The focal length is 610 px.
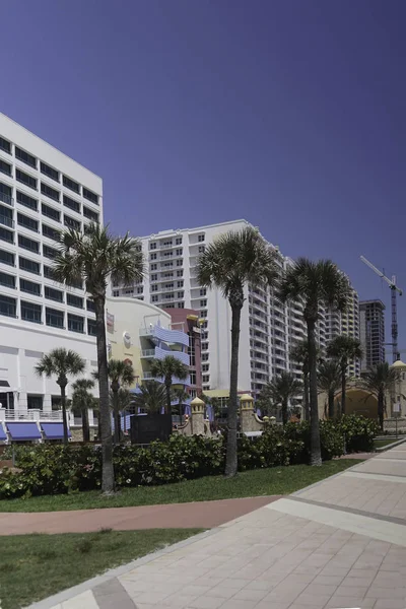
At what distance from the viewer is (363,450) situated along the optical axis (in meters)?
30.5

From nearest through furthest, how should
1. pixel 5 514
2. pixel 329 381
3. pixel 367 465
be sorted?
1. pixel 5 514
2. pixel 367 465
3. pixel 329 381

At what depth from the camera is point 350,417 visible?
3170 cm

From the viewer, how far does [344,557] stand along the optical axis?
8062 mm

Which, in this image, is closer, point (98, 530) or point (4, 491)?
point (98, 530)

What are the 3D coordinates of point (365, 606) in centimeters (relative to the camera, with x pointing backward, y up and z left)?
(-597, -297, -160)

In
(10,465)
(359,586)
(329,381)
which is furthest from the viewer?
(329,381)

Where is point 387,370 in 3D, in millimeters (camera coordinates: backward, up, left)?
(-62438, -6838, -18949)

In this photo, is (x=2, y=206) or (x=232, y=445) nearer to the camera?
(x=232, y=445)

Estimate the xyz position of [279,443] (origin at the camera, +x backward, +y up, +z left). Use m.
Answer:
(-23.12, -5.28, -2.92)

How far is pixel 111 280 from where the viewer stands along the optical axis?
18891 mm

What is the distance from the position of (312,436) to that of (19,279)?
47352mm

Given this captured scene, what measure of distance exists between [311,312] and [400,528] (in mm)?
15401

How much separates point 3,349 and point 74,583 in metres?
55.8

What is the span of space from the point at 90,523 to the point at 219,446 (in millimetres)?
8812

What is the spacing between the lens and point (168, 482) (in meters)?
18.8

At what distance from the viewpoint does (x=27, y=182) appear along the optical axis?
222 ft

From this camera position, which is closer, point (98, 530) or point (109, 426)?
point (98, 530)

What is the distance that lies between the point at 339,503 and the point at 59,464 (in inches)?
338

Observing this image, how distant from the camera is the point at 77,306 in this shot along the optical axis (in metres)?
74.4

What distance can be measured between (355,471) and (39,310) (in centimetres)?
5213

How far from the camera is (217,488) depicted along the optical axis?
1683 centimetres

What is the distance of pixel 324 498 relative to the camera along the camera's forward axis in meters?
13.9
